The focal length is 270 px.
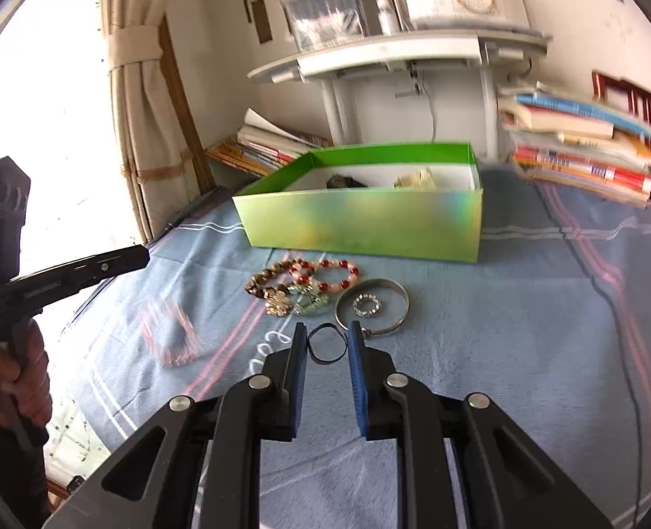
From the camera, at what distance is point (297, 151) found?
0.525m

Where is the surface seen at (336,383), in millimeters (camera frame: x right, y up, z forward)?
(7, -79, 166)

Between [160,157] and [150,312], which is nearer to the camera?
[150,312]

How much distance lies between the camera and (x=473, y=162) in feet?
0.896

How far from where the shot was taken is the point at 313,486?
110 millimetres

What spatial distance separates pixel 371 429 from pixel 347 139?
0.620 meters

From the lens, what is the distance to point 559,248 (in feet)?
0.678

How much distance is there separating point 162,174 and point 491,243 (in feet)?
1.900

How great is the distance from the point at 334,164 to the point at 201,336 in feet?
1.137

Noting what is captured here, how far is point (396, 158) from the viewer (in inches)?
15.35

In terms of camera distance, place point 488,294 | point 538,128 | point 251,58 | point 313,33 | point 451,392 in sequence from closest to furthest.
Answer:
point 451,392 < point 488,294 < point 538,128 < point 313,33 < point 251,58

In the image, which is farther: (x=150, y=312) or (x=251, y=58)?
(x=251, y=58)

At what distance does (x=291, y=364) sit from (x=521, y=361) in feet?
0.511

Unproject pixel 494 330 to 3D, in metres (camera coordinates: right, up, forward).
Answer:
(0.124, -0.049, 0.165)

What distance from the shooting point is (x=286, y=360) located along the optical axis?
3.49 inches

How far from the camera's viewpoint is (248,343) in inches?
8.30

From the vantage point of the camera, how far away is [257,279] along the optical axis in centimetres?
27.6
